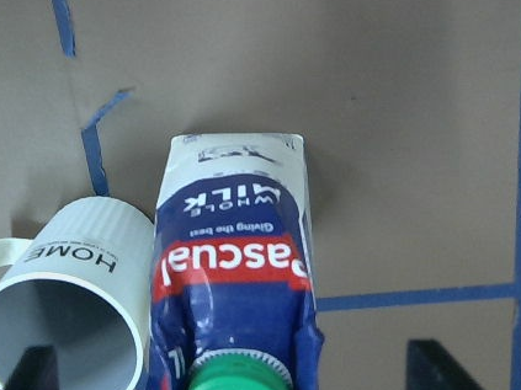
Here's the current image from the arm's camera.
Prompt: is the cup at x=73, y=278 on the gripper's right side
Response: No

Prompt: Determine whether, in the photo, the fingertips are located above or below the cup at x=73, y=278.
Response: Below

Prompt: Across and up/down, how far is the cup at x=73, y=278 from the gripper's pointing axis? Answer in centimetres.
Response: 6.8 left and 2.1 down

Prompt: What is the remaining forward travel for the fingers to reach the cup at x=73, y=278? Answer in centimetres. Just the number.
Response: 12.3

